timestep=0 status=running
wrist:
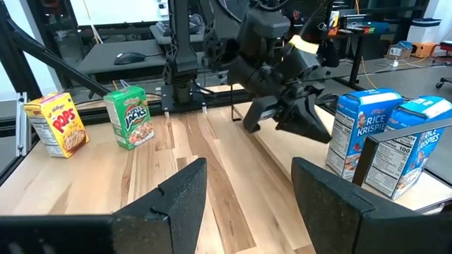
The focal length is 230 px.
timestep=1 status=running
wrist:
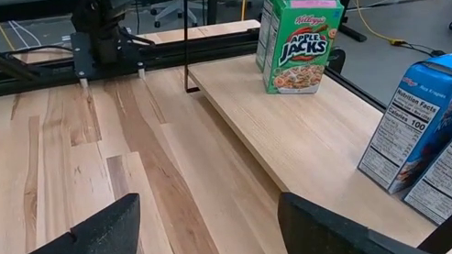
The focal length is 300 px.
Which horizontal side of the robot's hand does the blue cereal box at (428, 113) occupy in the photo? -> Right.
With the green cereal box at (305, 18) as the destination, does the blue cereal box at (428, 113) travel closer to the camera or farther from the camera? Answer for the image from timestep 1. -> Farther.
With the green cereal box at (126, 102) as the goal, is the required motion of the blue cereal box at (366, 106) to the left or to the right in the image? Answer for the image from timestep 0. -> Left.
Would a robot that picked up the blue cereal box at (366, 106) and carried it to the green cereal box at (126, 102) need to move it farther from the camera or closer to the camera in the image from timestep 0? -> Farther.
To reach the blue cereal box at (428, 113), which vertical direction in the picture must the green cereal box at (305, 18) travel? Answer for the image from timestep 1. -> Down.
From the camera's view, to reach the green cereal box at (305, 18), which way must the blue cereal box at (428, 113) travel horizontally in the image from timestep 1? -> Left.
